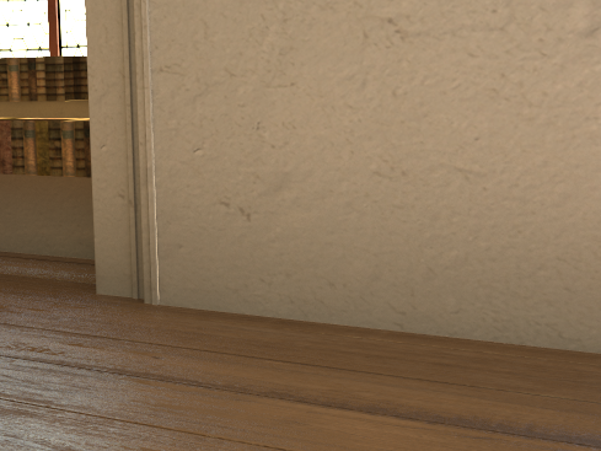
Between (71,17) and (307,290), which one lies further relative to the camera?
(71,17)

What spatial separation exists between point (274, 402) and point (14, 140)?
339cm

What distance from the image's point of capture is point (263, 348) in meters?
5.28

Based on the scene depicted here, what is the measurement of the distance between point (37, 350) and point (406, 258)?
6.13 ft

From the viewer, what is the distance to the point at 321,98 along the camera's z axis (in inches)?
219

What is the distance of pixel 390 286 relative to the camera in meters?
5.55

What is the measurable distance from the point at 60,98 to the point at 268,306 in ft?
6.71

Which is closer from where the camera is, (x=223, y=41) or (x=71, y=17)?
(x=223, y=41)

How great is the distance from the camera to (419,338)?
5.41 m

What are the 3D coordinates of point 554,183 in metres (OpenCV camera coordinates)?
(1.17, -0.20, 5.08)

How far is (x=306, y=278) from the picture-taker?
227 inches

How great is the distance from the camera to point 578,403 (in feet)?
14.4

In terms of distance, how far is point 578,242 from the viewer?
16.6 ft

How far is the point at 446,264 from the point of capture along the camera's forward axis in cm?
539

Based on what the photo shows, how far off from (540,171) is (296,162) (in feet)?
4.20

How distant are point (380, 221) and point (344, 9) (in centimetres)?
109

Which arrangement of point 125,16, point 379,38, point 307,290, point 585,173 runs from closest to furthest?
point 585,173 → point 379,38 → point 307,290 → point 125,16

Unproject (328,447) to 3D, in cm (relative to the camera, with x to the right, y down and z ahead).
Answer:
(10, 79, 394)

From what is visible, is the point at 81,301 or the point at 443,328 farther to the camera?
the point at 81,301

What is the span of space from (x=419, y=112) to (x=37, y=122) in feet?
9.15

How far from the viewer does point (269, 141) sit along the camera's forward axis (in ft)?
18.9

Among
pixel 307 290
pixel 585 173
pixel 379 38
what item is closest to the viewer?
pixel 585 173

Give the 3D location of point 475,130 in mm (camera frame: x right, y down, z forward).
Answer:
(832, -453, 5220)
